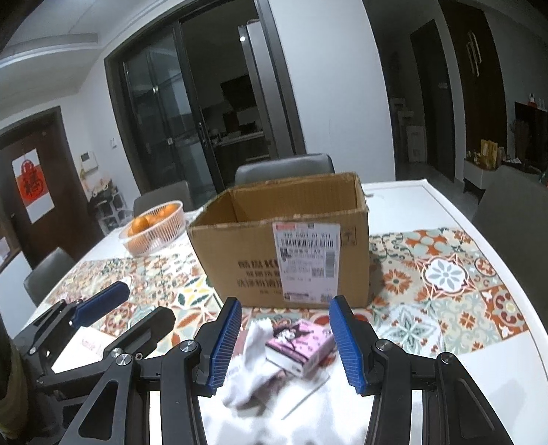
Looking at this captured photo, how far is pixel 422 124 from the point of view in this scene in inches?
106.15

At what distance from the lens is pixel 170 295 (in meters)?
0.414

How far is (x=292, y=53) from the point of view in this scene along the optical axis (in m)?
1.138

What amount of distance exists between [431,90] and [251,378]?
3.481m

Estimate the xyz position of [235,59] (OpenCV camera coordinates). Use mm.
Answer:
(-626, -2593, 2904)

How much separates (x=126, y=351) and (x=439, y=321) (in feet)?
1.078

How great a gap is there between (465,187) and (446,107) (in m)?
1.033

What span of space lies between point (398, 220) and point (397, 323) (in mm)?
278

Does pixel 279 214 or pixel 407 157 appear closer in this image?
pixel 279 214

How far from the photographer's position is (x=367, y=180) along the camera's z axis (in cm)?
144.5

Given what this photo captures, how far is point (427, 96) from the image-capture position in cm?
233.8

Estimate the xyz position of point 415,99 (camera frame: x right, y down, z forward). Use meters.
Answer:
(2.079, -1.925, 2.599)

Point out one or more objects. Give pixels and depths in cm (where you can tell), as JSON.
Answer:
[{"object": "white table", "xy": [510, 357]}, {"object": "white basket", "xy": [153, 227], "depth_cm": 59.1}, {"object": "cardboard box", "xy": [281, 241], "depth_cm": 25.7}, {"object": "patterned tablecloth", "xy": [447, 283], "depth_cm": 26.7}, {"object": "grey chair", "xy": [530, 230]}, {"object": "small pink tissue pack", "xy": [300, 348], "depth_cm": 21.1}]

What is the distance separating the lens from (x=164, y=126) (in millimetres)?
1660

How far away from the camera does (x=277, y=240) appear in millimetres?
257

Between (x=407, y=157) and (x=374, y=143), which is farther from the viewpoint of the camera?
(x=407, y=157)

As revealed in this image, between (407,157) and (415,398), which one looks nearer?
(415,398)

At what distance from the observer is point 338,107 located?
125.8 centimetres
